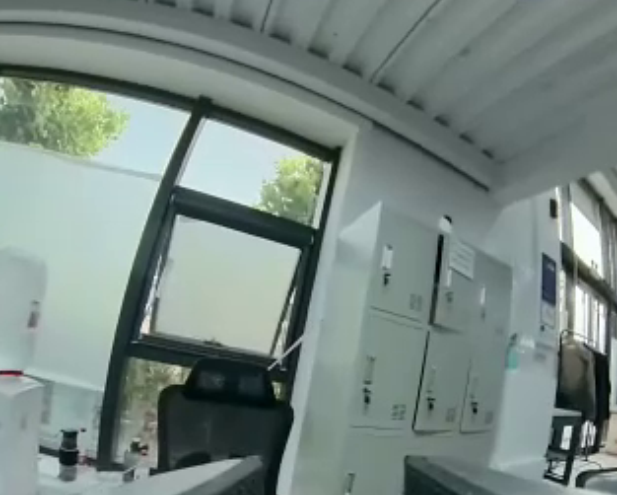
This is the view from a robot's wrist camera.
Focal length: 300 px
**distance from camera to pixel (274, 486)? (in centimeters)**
84.3 cm

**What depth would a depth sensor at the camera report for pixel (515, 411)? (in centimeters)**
115.0 cm

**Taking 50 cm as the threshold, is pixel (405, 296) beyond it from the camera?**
yep

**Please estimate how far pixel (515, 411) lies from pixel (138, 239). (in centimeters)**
220.1 cm

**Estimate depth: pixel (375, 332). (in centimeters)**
103.8 cm

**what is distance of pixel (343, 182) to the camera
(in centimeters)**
176.9 cm

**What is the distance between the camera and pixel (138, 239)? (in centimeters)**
154.7 cm

